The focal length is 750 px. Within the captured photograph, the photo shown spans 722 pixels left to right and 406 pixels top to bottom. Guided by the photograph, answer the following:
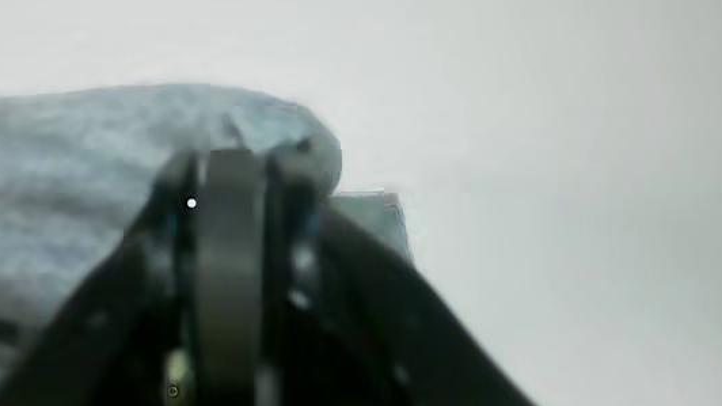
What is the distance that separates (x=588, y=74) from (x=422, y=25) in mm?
55

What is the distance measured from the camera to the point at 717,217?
0.241 meters

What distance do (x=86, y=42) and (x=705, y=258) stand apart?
199 millimetres

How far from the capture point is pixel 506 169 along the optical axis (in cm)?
23.5

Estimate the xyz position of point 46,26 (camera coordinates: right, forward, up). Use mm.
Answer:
(-94, 218, 52)

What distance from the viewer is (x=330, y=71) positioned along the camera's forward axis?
23.1cm

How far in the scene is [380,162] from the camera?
0.229m

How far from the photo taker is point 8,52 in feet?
0.702

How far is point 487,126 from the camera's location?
23.7cm

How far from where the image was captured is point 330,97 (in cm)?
22.9

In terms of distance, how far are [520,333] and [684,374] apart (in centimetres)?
5.2

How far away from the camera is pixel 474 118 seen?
23.6 centimetres

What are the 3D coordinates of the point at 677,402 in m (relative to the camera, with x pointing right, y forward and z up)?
(0.094, 0.226, -0.060)

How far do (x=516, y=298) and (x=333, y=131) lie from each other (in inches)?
2.92

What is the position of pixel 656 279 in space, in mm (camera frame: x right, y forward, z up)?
(89, 234, -24)

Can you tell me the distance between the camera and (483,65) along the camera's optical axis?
240 millimetres
